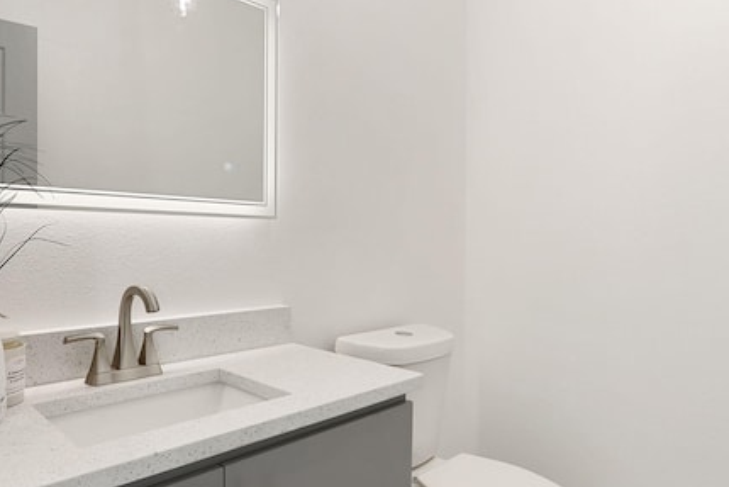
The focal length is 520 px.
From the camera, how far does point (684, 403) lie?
1.76 meters

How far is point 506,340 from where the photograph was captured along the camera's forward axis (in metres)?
2.11

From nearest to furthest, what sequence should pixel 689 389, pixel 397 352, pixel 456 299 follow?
pixel 397 352 < pixel 689 389 < pixel 456 299

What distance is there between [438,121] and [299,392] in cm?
136

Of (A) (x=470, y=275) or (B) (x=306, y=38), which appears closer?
(B) (x=306, y=38)

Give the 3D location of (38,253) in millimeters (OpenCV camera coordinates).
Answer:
(-643, 20, 967)

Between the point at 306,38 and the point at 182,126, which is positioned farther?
the point at 306,38

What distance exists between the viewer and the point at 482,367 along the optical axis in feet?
7.15

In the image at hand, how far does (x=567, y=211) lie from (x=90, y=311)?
1618 millimetres

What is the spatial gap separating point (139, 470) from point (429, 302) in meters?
1.42

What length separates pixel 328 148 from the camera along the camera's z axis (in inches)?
62.0

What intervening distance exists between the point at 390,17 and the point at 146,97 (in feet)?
3.21

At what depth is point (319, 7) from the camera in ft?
5.09

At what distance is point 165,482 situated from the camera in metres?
0.71

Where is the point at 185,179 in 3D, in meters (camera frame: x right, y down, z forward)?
(-0.44, -0.16, 1.23)

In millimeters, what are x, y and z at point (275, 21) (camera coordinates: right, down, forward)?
(-246, -608, 1407)

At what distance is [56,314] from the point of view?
39.0 inches

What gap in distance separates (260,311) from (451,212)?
103 centimetres

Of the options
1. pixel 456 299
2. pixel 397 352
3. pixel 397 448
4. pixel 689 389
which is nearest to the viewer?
pixel 397 448

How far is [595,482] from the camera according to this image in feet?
6.25

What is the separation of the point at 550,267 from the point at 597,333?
0.27m

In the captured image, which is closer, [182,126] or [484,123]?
[182,126]

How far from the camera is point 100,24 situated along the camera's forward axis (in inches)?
42.4
